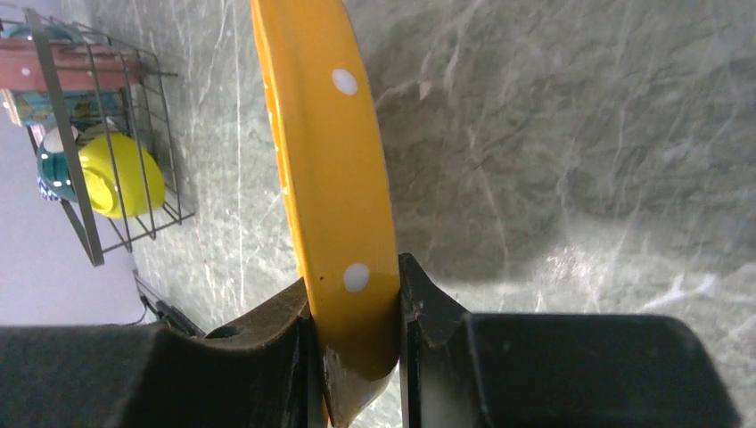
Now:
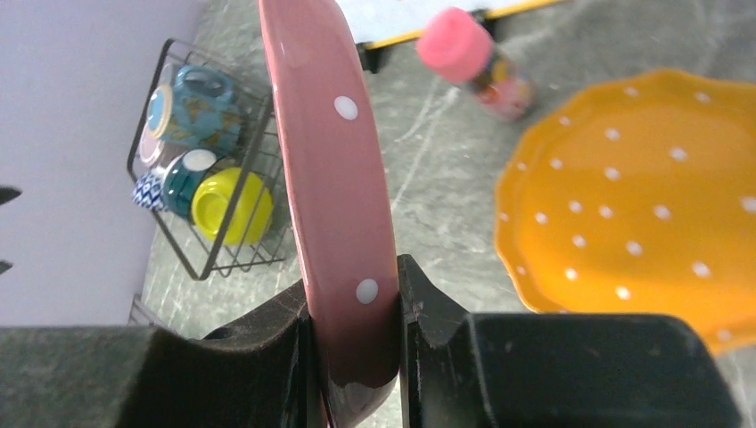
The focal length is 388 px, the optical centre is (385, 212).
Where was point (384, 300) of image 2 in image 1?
moved
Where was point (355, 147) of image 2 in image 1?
moved
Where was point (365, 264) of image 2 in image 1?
moved
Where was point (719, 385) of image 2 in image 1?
on the gripper
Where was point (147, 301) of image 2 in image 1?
[140, 276]
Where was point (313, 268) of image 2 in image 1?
moved
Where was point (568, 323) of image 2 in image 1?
on the gripper
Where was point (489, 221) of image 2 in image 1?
hidden
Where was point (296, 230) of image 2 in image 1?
moved
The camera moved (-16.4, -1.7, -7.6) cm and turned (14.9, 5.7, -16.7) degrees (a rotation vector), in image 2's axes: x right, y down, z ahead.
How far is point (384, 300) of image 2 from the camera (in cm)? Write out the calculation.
In image 1: it moved, so can't triangulate
Depth by eye ≈ 10.0 cm
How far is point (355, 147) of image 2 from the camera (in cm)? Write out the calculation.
In image 1: it moved, so can't triangulate
Depth by eye ≈ 9.5 cm
